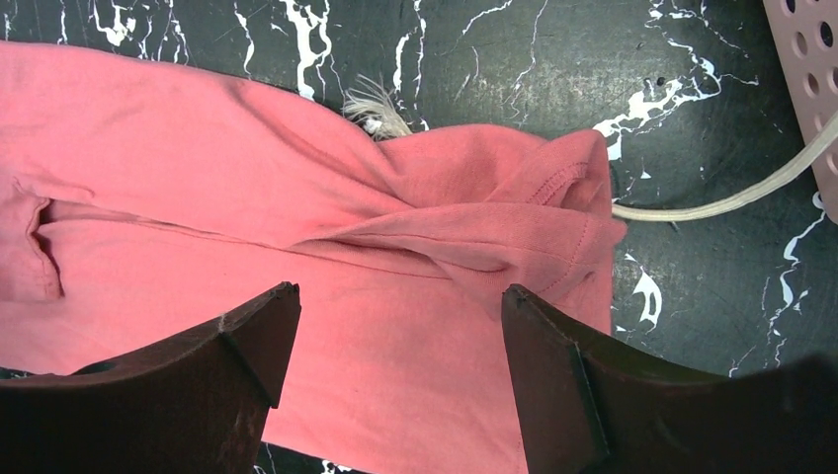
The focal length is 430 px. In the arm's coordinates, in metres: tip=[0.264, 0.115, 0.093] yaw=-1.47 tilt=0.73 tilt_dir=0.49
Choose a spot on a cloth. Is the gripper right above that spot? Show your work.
Cloth: at (196, 190)
Going straight down, the gripper lands at: (433, 261)
Error right in the picture ≈ -0.153 m
Error up in the picture ≈ 0.027 m
Picture right, in the arm's axes = (cos(yaw), sin(yaw)) = (cos(-1.47), sin(-1.47)) = (0.101, -0.995)
Picture up, in the arm's axes = (-sin(yaw), cos(yaw)) = (0.995, 0.101)
Move = error right × picture right + error up × picture up = -0.153 × (0.101, -0.995) + 0.027 × (0.995, 0.101) = (0.011, 0.155) m
New position = tip + move = (0.264, 0.115) + (0.011, 0.155) = (0.275, 0.270) m
Distance to move = √(0.011² + 0.155²) = 0.155 m
Lined up (within 0.02 m)? 0.155 ≥ 0.02, so no
